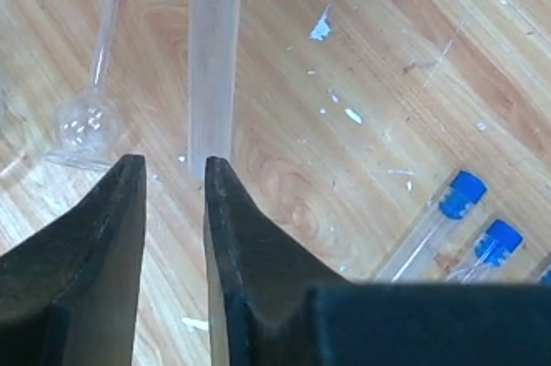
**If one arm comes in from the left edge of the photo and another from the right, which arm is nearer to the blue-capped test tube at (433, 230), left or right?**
right

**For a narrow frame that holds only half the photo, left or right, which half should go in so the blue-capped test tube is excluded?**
left

